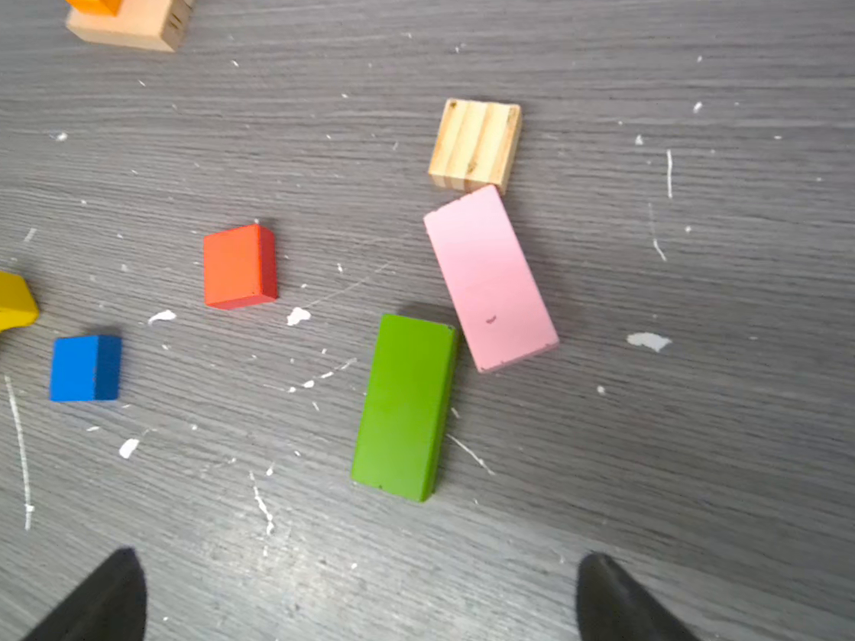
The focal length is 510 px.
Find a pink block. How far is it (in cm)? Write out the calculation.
Position in the image: (506, 323)
Edges: (455, 201), (520, 359)
Apparent size = √((520 - 455)² + (359 - 201)²) = 171 px
Physical size ≈ 5.9 cm
Distance from the camera = focal length · physical size / apparent size = 510 · 5.9 / 171 = 17.6 cm
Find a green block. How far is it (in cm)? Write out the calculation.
Position in the image: (399, 441)
Edges: (365, 400), (446, 415)
Apparent size = √((446 - 365)² + (415 - 400)²) = 82 px
Physical size ≈ 3.0 cm
Distance from the camera = focal length · physical size / apparent size = 510 · 3.0 / 82 = 18.7 cm
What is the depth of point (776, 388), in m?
0.160
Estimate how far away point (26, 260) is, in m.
0.294
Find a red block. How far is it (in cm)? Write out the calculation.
Position in the image: (236, 250)
Edges: (236, 228), (242, 306)
Apparent size = √((242 - 236)² + (306 - 228)²) = 78 px
Physical size ≈ 3.2 cm
Distance from the camera = focal length · physical size / apparent size = 510 · 3.2 / 78 = 20.9 cm
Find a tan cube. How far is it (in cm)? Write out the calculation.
Position in the image: (471, 163)
Edges: (437, 136), (514, 154)
Apparent size = √((514 - 437)² + (154 - 136)²) = 79 px
Physical size ≈ 3.0 cm
Distance from the camera = focal length · physical size / apparent size = 510 · 3.0 / 79 = 19.4 cm
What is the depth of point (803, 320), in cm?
16.1
